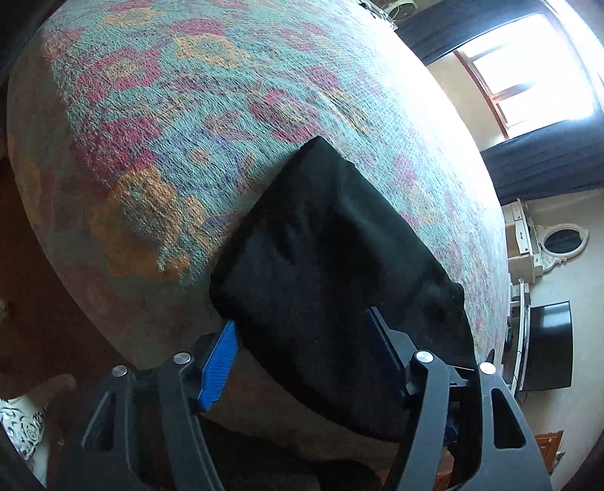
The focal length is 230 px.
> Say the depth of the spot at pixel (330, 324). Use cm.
14.9 centimeters.
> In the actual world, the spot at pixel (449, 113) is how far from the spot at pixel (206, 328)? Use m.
That's roughly 1.291 meters.
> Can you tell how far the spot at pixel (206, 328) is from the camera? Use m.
Maybe 0.128 meters.
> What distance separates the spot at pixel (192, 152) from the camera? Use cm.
It's about 13.3 centimeters away.
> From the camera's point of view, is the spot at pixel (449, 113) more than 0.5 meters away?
yes
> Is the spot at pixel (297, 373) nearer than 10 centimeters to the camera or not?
no
